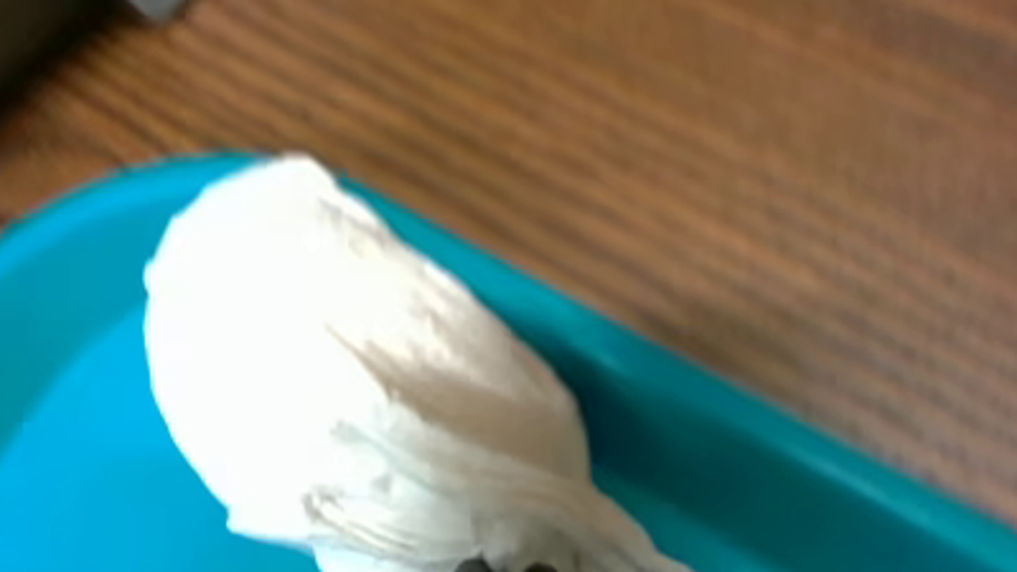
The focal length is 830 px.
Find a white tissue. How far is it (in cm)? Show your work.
Pixel: (377, 428)
Edge pixels: (307, 547), (510, 330)
Size in pixels = sqrt((510 - 307)^2 + (547 - 330)^2) = 297 px
True size: about 3.6 cm
Distance = focal length * true size / size in pixels = 830 * 3.6 / 297 = 10.1 cm
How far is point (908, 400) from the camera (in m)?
0.115
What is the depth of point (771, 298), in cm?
12.2
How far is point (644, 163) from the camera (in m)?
0.131
